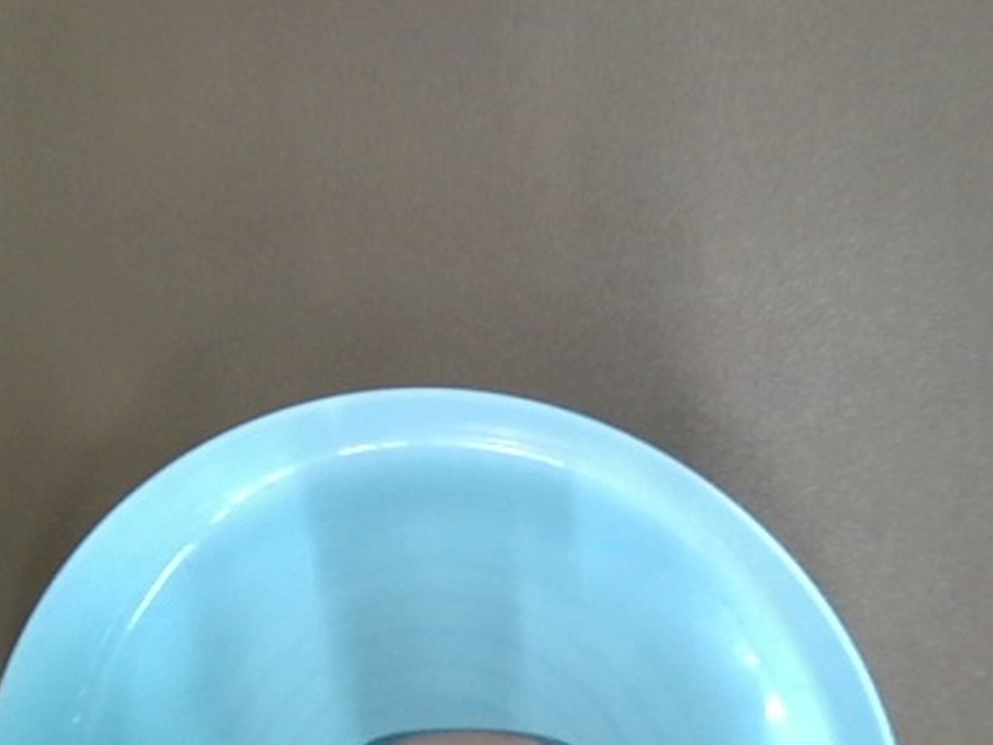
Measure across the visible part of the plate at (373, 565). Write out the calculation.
Actual size ≈ 17.0 cm
Edge pixels: (2, 680), (873, 687)
Apparent size = √((873 − 2)² + (687 − 680)²) = 871 px
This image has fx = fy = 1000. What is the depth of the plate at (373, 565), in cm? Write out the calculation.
Depth = focal length × actual size ÷ apparent size = 1000 × 17.0 ÷ 871 = 19.5 cm
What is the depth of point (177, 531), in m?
0.20
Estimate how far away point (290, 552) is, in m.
0.21
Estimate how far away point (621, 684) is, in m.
0.20
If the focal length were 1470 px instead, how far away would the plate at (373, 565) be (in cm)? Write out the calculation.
Depth = focal length × actual size ÷ apparent size = 1470 × 17.0 ÷ 871 = 28.7 cm
